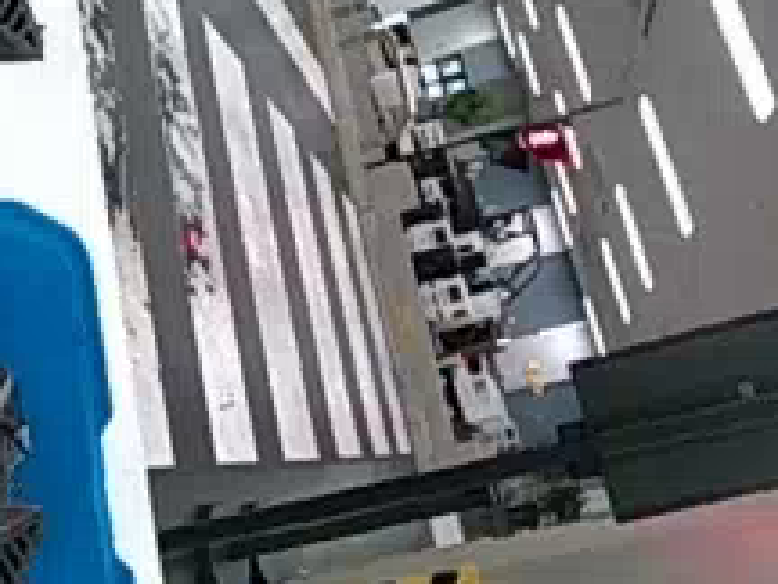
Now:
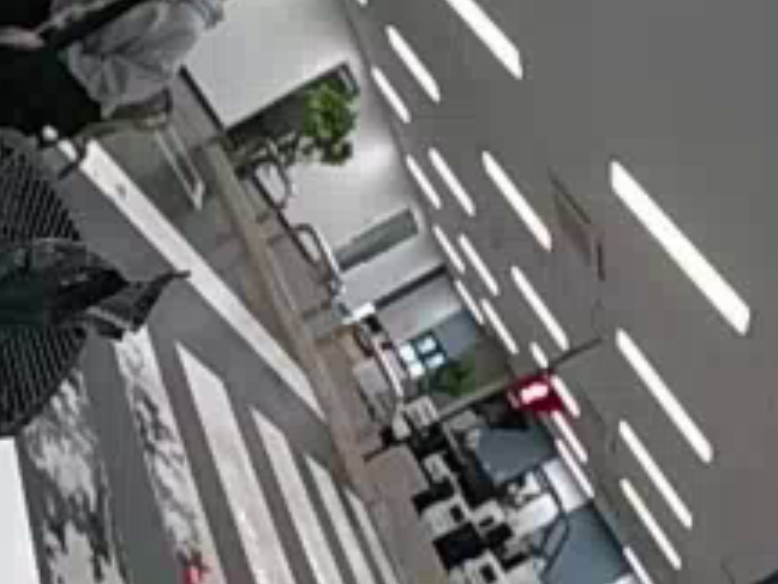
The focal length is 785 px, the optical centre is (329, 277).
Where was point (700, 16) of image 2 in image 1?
out of view
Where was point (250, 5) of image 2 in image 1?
out of view
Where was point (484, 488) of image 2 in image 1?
[471, 218]
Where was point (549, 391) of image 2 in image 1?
[558, 139]
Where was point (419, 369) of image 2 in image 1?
[438, 91]
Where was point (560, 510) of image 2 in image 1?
[536, 251]
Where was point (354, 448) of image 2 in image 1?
[358, 156]
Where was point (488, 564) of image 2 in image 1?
[456, 285]
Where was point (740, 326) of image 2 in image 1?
[762, 114]
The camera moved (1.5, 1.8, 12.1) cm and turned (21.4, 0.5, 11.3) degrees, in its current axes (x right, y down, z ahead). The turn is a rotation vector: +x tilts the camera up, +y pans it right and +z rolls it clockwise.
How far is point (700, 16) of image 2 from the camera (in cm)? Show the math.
In image 1: out of view, so can't triangulate
Depth by eye ≈ 320.0 cm
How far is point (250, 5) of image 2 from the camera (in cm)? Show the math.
In image 1: out of view, so can't triangulate
Depth by eye ≈ 853.4 cm
